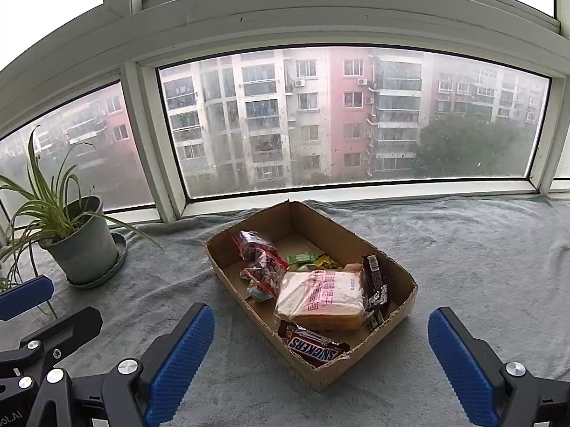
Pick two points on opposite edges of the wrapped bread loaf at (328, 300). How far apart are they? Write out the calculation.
Physical span ≈ 10.4 cm
Edge pixels: (277, 300), (364, 300)
Apparent span = 364 − 277 = 87 px
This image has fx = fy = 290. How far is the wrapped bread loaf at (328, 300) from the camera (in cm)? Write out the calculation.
Depth = focal length × physical span ÷ apparent span = 290 × 10.4 ÷ 87 = 34.7 cm
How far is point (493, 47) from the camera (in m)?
0.360
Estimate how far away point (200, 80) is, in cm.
41.9
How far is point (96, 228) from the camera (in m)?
0.379
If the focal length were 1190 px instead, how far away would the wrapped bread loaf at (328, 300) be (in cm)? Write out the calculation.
Depth = focal length × physical span ÷ apparent span = 1190 × 10.4 ÷ 87 = 142.3 cm
